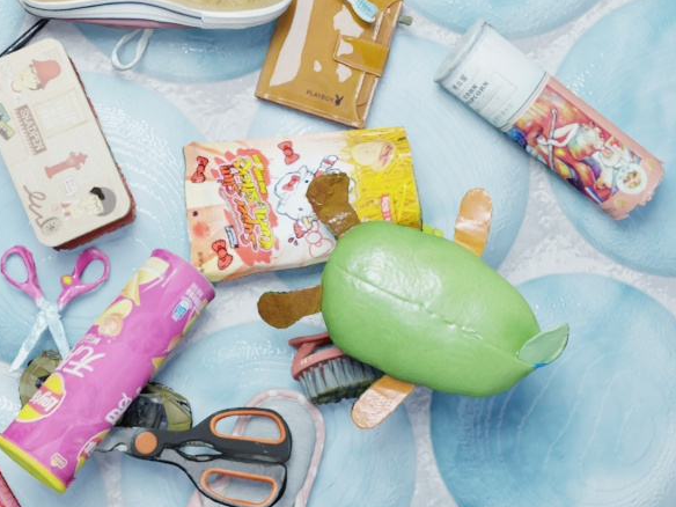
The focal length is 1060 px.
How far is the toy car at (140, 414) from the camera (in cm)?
94.5
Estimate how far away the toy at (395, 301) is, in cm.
89.3
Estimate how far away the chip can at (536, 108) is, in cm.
96.5
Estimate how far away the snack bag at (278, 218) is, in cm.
94.9
